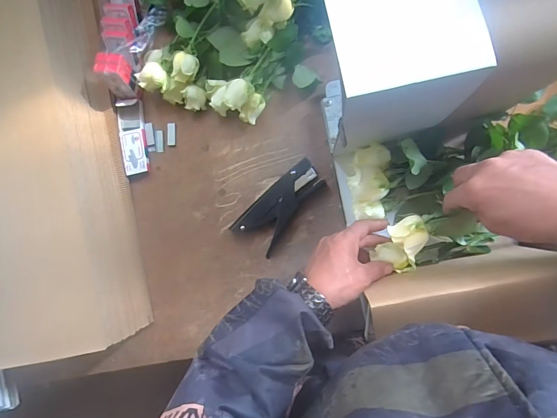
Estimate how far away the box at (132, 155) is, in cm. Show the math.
Endpoints: (130, 130), (138, 174)
Real size ≈ 7.2 cm
Size in the image = √((138 - 130)² + (174 - 130)²) = 45 px
Focal length ≈ 340 px
Depth = focal length × real size / size in the image = 340 × 7.2 / 45 = 54.4 cm
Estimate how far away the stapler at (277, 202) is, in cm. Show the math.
Endpoints: (306, 157), (249, 232)
Real size ≈ 14.1 cm
Size in the image = √((306 - 249)² + (232 - 157)²) = 94 px
Depth = focal length × real size / size in the image = 340 × 14.1 / 94 = 51.0 cm
